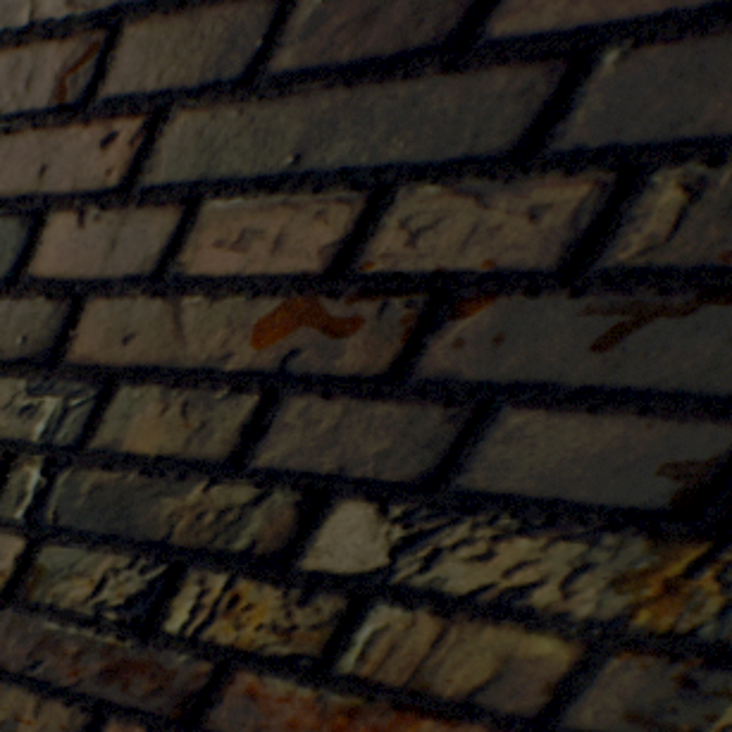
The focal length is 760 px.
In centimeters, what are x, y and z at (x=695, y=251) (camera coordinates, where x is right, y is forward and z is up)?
(21, 58, 7)

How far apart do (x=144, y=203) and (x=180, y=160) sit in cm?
5

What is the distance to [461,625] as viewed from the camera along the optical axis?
1.96 ft

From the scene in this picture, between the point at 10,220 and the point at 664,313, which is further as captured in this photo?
the point at 10,220

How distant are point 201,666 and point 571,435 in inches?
14.8

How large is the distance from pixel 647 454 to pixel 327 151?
1.11ft

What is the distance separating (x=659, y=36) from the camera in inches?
23.4

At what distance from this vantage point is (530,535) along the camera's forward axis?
0.59 meters

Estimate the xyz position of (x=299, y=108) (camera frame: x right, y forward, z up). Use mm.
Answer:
(-61, 669, 209)

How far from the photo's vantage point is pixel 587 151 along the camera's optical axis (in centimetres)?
60

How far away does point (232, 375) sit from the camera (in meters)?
0.67

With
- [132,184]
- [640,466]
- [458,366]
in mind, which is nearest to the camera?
[640,466]

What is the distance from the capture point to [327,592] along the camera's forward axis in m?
0.63

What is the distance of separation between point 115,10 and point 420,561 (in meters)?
0.57

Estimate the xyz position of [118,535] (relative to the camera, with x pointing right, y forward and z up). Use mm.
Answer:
(-240, 696, -164)

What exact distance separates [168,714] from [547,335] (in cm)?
47

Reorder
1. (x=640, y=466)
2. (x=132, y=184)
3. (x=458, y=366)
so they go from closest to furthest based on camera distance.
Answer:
1. (x=640, y=466)
2. (x=458, y=366)
3. (x=132, y=184)

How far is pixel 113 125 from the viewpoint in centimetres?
72

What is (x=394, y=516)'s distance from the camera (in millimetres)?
621

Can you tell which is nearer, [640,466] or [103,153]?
[640,466]

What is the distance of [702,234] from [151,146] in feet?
1.48

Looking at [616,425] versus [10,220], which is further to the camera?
[10,220]

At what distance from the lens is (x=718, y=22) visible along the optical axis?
0.59 m
